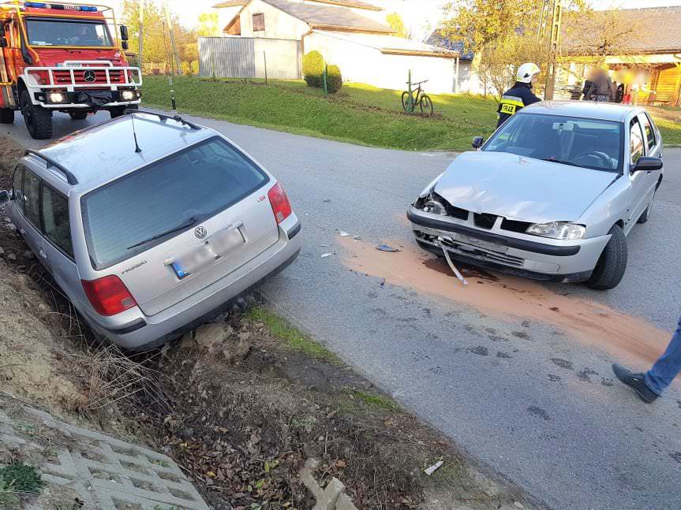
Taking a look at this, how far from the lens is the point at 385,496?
2857mm

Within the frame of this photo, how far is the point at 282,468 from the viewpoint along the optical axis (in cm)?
318

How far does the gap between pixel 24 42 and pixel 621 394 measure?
13358mm

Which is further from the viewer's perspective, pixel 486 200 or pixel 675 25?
pixel 675 25

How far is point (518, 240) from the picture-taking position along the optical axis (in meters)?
4.66

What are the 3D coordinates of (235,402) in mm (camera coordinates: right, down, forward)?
(-742, 1043, 3709)

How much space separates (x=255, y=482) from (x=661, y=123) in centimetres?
2353

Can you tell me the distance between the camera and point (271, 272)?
4.57 metres

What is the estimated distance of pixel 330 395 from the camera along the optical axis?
3576 millimetres

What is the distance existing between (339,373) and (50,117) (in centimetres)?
1145

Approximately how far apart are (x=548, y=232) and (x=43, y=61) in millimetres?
11720

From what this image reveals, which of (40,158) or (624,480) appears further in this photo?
(40,158)

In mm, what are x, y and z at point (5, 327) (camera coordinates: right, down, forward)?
(-2394, 519, 3754)

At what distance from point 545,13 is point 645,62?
1048cm

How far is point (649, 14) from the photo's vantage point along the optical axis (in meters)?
35.4

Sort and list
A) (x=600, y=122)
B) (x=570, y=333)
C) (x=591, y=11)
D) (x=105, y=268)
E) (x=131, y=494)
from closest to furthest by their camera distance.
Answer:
(x=131, y=494), (x=105, y=268), (x=570, y=333), (x=600, y=122), (x=591, y=11)

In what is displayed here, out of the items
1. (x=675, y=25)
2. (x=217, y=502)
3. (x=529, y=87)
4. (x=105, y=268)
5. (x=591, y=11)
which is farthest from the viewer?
(x=675, y=25)

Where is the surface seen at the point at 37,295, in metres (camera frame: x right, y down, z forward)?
(-2.75, 0.37, 4.76)

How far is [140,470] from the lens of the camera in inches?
113

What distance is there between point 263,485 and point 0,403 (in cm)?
154

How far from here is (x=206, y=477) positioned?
3281mm

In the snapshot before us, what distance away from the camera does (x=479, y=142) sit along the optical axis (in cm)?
662

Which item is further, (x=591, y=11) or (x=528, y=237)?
(x=591, y=11)
